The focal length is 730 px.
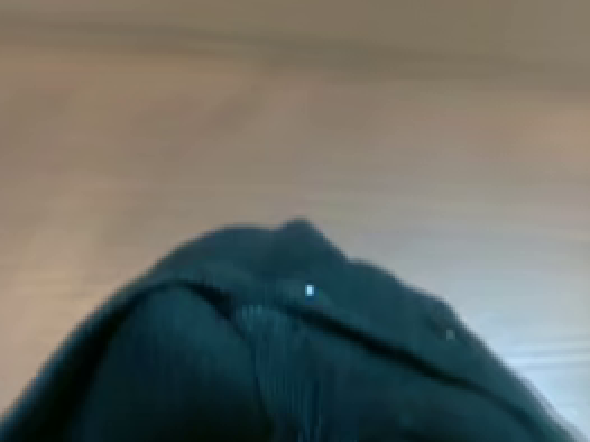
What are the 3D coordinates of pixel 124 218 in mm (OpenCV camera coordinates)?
(-147, -2, 640)

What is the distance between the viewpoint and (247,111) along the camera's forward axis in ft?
2.263

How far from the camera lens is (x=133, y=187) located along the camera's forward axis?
654 millimetres

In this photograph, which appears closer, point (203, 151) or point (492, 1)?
point (492, 1)

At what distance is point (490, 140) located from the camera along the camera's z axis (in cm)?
67.2

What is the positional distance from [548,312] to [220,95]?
357mm

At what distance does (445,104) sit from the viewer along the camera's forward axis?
27.21 inches

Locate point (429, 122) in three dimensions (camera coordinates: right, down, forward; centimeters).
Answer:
(12.7, -9.3, 68.2)

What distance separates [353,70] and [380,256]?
200 millimetres

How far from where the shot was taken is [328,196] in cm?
64.7

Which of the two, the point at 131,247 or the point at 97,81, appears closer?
the point at 131,247

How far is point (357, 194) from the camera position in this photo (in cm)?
64.8

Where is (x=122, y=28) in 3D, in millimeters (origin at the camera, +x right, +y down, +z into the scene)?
(-164, -184, 699)

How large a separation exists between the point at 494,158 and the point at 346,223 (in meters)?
0.153

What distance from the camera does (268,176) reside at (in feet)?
2.157

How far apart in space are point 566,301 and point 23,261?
45.6cm

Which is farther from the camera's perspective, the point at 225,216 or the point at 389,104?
the point at 389,104

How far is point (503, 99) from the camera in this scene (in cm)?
69.2

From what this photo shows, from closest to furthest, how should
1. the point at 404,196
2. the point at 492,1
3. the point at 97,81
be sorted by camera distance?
the point at 492,1 < the point at 404,196 < the point at 97,81

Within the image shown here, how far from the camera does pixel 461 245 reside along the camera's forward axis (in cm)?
62.3

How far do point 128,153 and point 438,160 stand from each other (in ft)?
0.926

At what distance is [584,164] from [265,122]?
0.297 m

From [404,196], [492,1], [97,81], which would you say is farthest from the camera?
[97,81]
